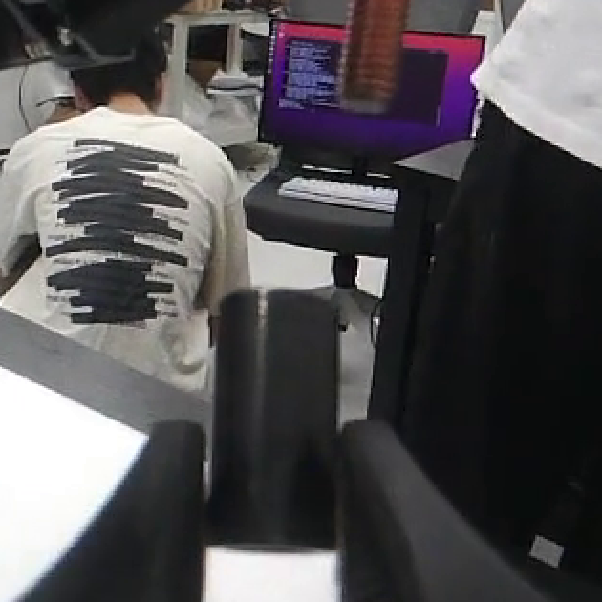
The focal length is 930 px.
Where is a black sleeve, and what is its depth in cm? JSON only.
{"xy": [276, 377], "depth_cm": 11.7}
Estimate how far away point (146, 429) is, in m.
0.613
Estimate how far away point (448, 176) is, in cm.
133.9
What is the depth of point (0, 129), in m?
3.634
